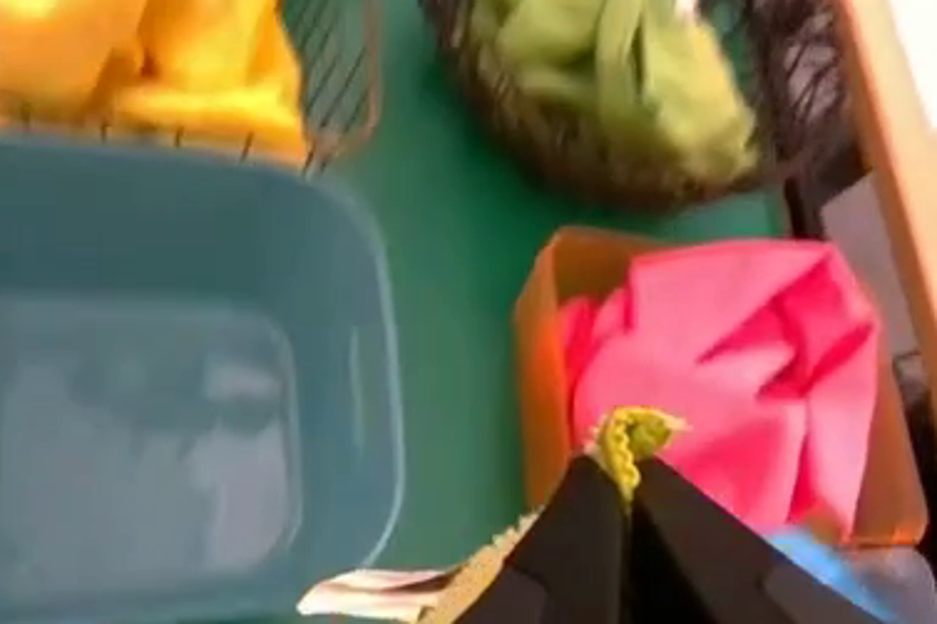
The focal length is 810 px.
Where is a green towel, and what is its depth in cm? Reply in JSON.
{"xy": [615, 55], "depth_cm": 45.9}
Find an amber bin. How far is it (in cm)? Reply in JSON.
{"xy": [580, 264], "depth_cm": 49.7}
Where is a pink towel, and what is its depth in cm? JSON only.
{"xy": [729, 339], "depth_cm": 48.5}
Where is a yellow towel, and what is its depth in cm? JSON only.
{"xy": [95, 26], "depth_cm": 33.6}
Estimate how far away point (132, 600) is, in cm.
37.0
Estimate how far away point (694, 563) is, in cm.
7.4
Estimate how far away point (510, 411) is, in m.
0.495
